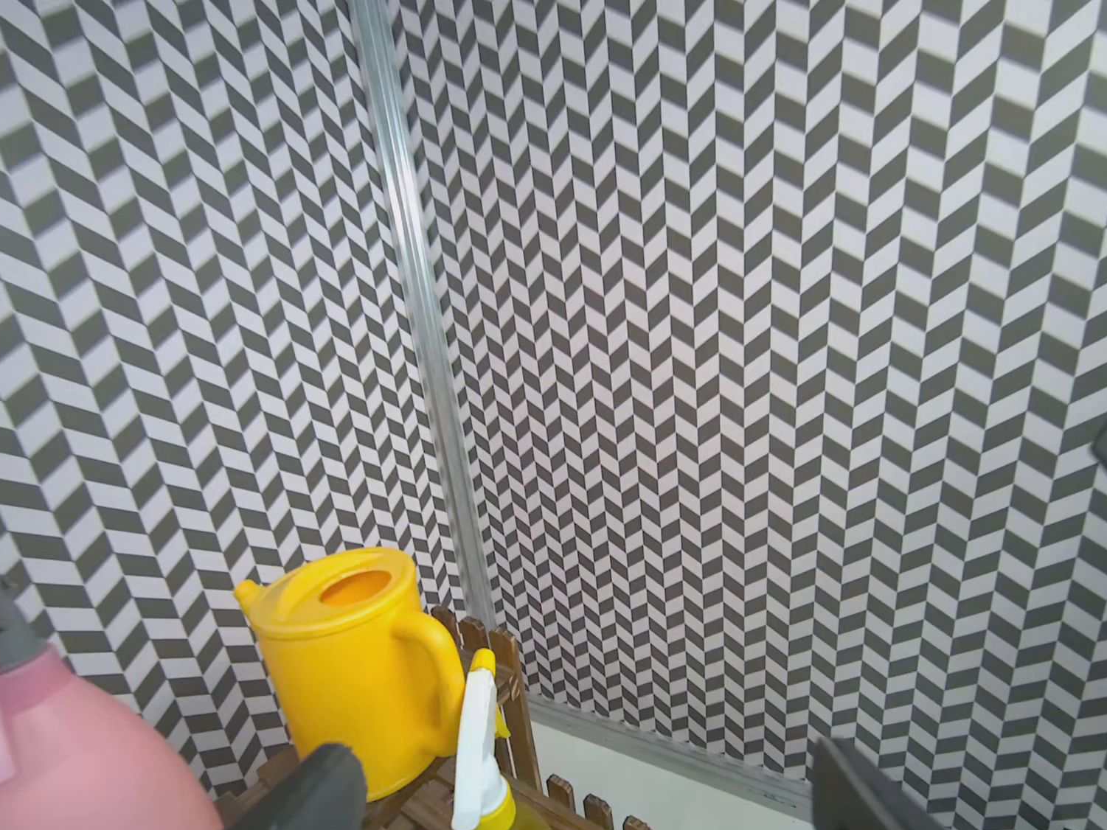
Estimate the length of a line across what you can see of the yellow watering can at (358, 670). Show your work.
Physical span ~ 10.0 cm
Edge pixels: (280, 702), (450, 635)
Span in the image = sqrt((450 - 280)**2 + (702 - 635)**2) = 183 px
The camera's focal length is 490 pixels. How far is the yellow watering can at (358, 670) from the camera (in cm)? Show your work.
Depth = focal length * physical span / span in the image = 490 * 10.0 / 183 = 26.8 cm
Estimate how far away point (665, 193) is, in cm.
48.8
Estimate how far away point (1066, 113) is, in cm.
34.0
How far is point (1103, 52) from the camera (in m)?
0.325
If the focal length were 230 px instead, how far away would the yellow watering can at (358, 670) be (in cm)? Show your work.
Depth = focal length * physical span / span in the image = 230 * 10.0 / 183 = 12.6 cm
